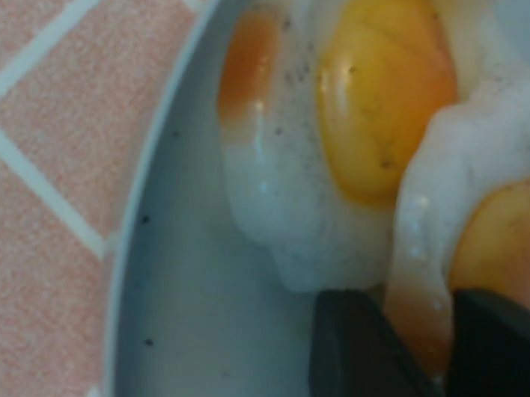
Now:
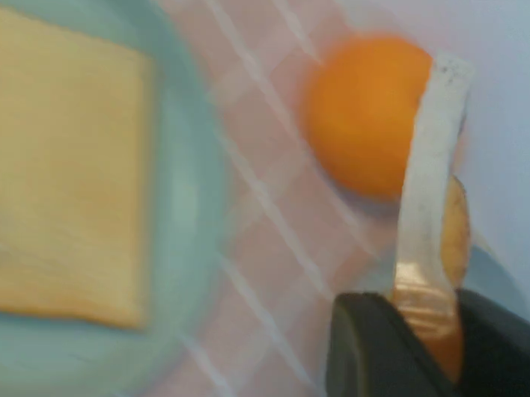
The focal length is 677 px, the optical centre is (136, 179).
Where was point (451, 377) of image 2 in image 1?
on the gripper
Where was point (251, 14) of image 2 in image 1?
out of view
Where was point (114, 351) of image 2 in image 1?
out of view
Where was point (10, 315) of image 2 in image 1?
out of view
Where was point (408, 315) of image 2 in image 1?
on the gripper
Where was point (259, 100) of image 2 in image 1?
out of view
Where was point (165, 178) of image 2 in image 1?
out of view
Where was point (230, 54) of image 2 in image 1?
out of view
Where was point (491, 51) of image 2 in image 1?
out of view
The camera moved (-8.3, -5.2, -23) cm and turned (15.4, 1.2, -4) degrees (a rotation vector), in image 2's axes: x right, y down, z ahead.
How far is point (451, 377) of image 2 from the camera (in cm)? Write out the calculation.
In image 1: it moves with the camera, so can't triangulate
Estimated depth ≈ 9.8 cm
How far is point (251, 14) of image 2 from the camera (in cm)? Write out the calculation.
In image 1: out of view, so can't triangulate
Estimated depth ≈ 35.0 cm
